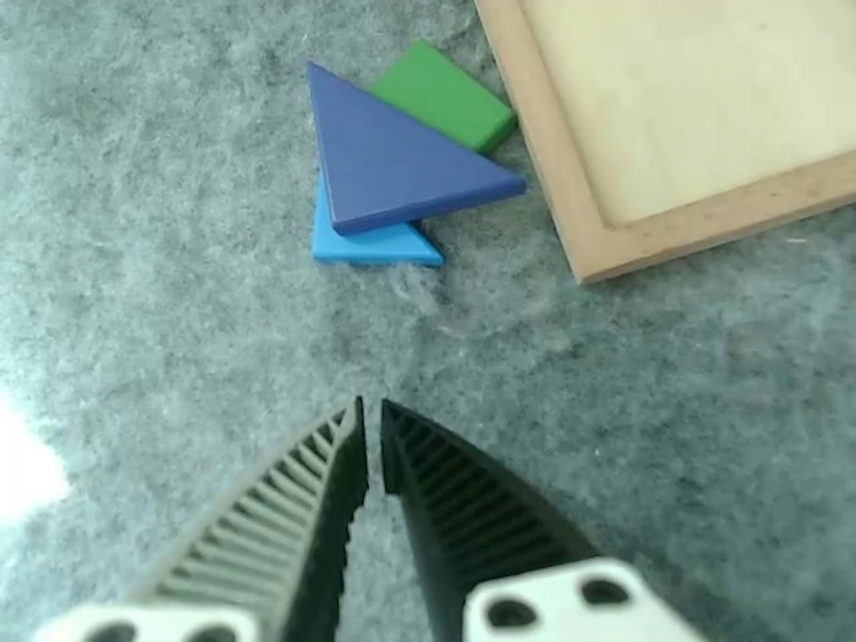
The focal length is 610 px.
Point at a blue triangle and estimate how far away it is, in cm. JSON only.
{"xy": [393, 170], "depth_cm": 14.2}
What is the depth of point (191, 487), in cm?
15.7
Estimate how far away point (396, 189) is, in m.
0.14
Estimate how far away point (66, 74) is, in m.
0.19
